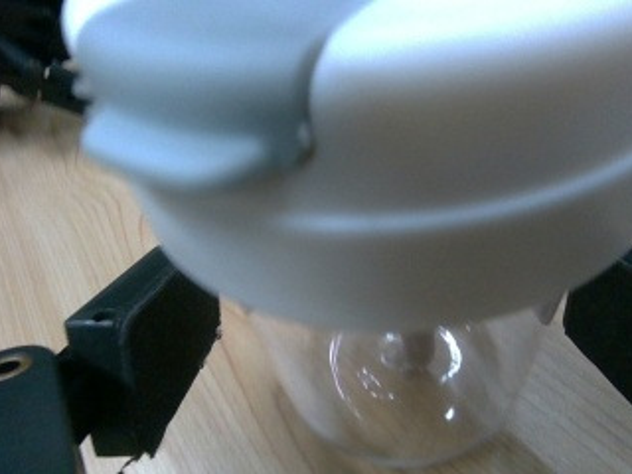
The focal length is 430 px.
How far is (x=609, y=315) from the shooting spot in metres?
0.074

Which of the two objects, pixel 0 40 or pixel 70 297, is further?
pixel 0 40

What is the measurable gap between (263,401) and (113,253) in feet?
0.346

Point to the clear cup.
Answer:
(405, 394)

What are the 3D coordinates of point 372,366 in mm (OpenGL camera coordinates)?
(18, -40, -132)

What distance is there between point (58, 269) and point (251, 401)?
116 millimetres

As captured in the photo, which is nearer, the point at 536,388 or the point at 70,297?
the point at 536,388

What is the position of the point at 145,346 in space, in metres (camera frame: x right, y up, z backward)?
(-0.026, -0.017, -0.068)

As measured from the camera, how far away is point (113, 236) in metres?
0.206

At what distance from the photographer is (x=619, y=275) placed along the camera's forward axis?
72 mm

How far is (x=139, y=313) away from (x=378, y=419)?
8.1cm

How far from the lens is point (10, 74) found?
242mm

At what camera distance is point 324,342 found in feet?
0.464

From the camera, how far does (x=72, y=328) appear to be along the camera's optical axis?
6.4 cm

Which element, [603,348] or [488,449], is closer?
[603,348]

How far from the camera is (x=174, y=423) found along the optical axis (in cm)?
13.5

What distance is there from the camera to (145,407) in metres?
0.069

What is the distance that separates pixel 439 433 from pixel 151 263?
8.8 cm
